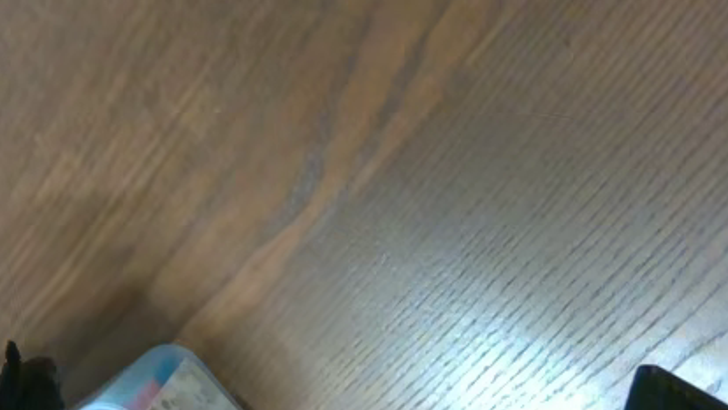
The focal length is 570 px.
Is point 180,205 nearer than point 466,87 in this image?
No

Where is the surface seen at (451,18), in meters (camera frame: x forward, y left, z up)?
(0.241, -0.036, 0.079)

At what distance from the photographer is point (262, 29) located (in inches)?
9.76

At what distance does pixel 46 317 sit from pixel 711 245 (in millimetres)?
320

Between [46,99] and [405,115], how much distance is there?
0.553 ft

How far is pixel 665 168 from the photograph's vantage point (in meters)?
0.247

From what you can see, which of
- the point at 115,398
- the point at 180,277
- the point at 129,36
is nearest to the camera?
the point at 115,398

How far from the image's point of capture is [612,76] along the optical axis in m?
0.241

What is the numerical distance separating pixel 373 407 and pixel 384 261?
0.076m

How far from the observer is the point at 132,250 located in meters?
0.276

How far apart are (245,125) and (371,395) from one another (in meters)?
0.144

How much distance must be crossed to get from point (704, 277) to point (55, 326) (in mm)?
313

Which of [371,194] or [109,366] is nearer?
[371,194]

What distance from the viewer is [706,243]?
0.829ft

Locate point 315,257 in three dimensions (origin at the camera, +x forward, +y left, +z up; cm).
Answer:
(26.9, 2.3, -2.5)

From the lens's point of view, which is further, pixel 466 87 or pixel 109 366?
pixel 109 366

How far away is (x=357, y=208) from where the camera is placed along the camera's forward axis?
0.859 feet

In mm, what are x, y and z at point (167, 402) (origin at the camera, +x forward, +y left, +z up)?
(242, 84, -85)

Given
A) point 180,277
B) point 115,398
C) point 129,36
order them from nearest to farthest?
point 115,398
point 129,36
point 180,277

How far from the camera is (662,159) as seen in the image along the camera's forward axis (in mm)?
247

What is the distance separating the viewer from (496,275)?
264mm

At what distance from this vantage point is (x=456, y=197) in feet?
0.844

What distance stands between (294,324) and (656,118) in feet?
0.611
